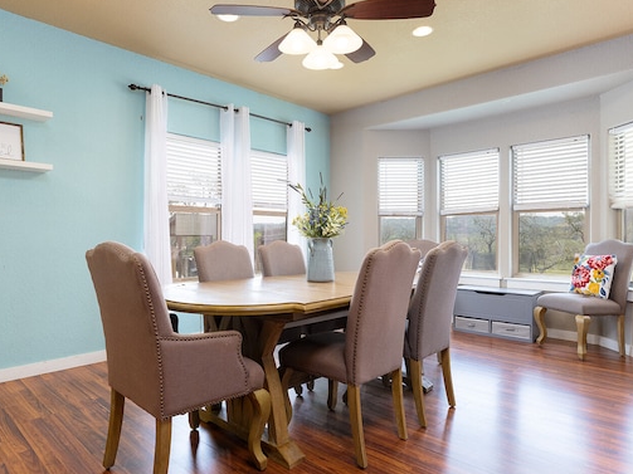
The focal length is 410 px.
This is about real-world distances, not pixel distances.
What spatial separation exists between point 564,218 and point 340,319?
305 cm

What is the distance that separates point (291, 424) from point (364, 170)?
147 inches

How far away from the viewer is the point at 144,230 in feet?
11.9

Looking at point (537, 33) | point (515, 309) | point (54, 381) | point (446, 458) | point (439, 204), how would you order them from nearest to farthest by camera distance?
point (446, 458)
point (54, 381)
point (537, 33)
point (515, 309)
point (439, 204)

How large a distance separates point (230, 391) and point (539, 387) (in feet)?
7.75

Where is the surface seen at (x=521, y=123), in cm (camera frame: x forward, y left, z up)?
(478, -228, 127)

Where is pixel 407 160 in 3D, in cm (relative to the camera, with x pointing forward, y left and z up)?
(554, -119, 102)

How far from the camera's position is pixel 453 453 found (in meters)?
2.06

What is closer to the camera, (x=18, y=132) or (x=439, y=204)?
(x=18, y=132)

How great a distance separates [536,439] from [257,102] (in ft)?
13.3

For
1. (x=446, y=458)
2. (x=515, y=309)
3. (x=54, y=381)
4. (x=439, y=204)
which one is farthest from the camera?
(x=439, y=204)

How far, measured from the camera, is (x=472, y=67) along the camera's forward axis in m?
4.18

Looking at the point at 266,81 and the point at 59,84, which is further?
the point at 266,81

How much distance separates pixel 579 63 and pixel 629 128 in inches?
30.9

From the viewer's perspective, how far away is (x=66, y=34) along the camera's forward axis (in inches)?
126

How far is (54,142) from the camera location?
3.14 m

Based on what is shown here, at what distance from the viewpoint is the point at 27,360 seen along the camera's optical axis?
2.98 metres

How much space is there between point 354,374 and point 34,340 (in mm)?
2628

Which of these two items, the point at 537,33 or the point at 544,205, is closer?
the point at 537,33

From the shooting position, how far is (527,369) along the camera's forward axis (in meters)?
3.42

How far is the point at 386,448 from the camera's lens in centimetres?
209

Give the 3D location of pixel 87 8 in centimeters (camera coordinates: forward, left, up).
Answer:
(286, 166, 166)

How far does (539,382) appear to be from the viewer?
10.2ft
